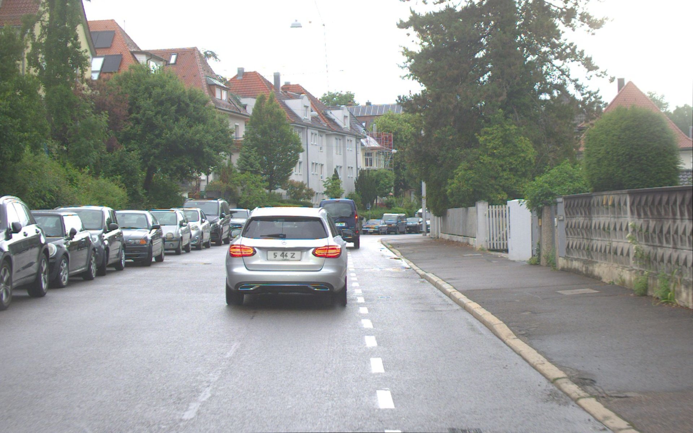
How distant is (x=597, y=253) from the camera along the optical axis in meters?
21.7

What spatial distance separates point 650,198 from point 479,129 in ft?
101

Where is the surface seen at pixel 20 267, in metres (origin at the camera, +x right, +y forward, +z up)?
(-4.62, 17.66, -0.78)

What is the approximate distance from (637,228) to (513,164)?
23.9 meters

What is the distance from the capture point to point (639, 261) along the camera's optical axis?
1852cm

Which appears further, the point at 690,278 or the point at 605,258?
the point at 605,258

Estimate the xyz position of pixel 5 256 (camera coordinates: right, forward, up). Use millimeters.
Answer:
(-4708, 17190, -614)

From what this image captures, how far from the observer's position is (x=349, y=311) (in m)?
17.2

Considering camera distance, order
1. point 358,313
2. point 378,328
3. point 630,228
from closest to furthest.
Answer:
point 378,328 → point 358,313 → point 630,228

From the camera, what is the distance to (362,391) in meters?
10.2

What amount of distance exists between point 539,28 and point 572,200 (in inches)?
814

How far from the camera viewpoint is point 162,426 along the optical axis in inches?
336

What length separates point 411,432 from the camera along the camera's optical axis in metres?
8.44

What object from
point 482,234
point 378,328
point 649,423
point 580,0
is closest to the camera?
point 649,423

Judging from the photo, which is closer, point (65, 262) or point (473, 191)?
point (65, 262)

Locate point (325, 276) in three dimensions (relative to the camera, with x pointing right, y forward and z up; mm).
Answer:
(-254, 16830, -868)

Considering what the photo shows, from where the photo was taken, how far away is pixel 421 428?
848cm

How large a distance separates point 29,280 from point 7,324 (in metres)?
2.99

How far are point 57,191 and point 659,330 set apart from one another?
90.8 feet

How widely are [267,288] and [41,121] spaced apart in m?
19.6

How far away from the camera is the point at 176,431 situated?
8355 millimetres

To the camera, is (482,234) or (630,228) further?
(482,234)

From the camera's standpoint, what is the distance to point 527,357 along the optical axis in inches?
487
